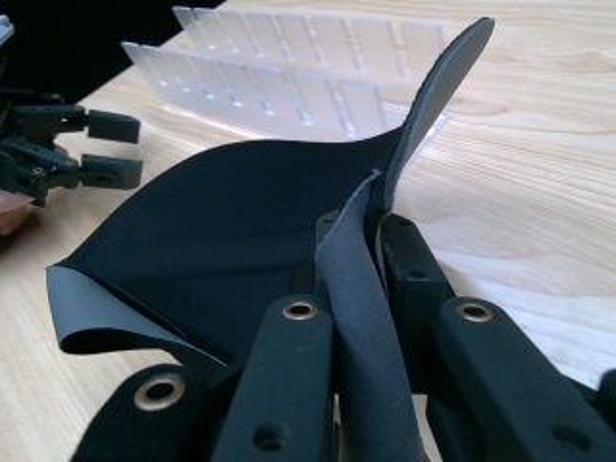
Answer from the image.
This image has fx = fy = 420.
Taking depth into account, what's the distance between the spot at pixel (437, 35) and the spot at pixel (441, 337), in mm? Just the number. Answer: 227
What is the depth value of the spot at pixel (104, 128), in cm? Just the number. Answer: 35.3
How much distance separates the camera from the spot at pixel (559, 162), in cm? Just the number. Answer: 23.2
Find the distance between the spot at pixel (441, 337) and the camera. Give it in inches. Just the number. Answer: 2.7
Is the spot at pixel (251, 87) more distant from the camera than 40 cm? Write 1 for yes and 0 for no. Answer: 0
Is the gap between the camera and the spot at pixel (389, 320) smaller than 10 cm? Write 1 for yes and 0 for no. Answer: 1
